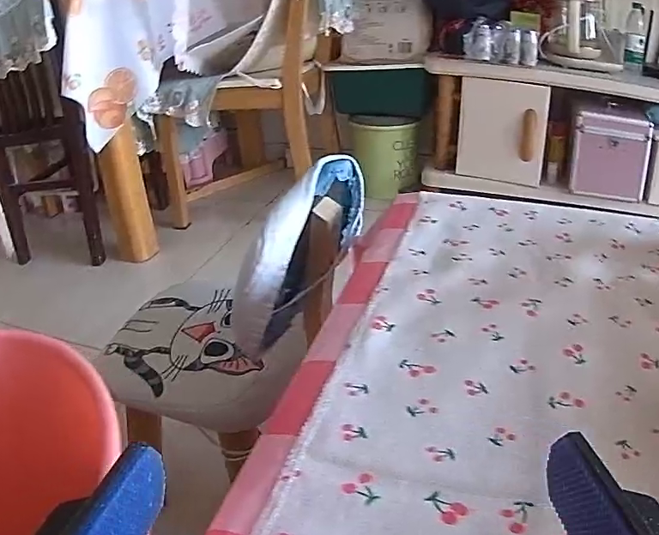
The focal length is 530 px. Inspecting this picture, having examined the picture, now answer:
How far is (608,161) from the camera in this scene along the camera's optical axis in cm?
123.8

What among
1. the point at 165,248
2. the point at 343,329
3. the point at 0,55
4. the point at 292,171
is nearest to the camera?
the point at 343,329

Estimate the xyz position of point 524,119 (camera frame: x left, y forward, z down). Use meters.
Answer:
(-0.517, 1.305, -0.403)

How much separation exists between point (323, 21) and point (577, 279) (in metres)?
1.130

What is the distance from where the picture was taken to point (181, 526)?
654mm

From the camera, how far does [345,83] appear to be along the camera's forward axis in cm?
151.7

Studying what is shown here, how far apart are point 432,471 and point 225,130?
1824 mm

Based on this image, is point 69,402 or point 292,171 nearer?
point 69,402

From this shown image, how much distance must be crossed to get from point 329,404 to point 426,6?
1437mm

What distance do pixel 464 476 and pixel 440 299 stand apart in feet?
0.452

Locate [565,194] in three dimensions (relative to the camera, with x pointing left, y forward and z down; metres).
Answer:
(-0.648, 1.342, -0.210)

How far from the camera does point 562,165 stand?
136.3 cm

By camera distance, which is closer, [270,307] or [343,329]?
[343,329]

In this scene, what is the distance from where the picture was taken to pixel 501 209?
1.454ft

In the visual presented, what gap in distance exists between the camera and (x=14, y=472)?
0.804ft

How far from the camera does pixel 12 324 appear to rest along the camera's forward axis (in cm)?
117.2

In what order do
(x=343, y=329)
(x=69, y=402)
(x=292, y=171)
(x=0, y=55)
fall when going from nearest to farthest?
(x=69, y=402), (x=343, y=329), (x=0, y=55), (x=292, y=171)

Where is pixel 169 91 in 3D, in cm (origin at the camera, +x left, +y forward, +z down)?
(42.2, 128.8, -46.6)

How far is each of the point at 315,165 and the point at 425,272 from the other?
0.179m

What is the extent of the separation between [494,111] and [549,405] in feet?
4.085

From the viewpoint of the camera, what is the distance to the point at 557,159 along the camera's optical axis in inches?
53.69

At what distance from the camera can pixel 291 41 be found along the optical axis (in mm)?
1217

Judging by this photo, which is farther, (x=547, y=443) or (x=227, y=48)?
(x=227, y=48)
